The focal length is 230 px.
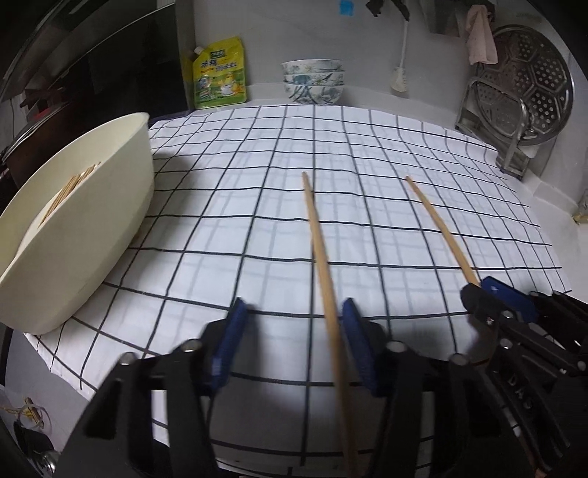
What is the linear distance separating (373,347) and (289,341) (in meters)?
0.051

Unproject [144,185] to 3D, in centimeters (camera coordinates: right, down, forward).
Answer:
(-12.8, -5.3, 15.8)

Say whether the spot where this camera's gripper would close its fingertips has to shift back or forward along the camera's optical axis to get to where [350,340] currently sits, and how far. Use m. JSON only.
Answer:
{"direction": "back", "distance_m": 0.035}

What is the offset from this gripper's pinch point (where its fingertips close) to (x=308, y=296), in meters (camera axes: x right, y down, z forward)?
(0.009, -0.005, 0.001)

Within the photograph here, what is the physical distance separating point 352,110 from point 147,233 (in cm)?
34.7

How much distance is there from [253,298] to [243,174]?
13.9 centimetres

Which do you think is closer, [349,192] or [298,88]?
[349,192]

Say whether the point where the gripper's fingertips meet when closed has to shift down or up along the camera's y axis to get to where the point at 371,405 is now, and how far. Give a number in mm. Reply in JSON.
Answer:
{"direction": "down", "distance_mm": 46}

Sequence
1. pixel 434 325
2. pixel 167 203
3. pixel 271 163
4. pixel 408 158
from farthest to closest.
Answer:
pixel 408 158
pixel 271 163
pixel 167 203
pixel 434 325

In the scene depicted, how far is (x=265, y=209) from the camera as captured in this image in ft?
0.597

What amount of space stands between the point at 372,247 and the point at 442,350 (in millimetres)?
89

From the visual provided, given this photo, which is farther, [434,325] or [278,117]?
[278,117]

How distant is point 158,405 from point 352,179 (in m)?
0.239

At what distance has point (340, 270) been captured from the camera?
14.4cm

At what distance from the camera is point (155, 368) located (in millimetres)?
65

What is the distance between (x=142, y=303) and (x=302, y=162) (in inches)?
7.99

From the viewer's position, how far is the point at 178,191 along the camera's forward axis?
20.2 centimetres

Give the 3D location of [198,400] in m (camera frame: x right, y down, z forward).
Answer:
(-0.028, 0.045, 0.050)

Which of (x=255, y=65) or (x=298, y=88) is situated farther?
(x=255, y=65)

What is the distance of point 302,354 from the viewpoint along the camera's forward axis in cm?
10.9

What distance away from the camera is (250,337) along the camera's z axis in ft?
0.376

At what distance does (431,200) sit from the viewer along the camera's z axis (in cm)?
19.8

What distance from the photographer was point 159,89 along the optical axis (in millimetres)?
354

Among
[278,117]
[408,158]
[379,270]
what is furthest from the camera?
[278,117]

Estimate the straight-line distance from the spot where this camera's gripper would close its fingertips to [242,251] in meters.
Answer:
0.053

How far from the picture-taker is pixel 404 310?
12.5 centimetres

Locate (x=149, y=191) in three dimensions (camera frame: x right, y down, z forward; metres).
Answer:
(-0.132, -0.050, 0.171)
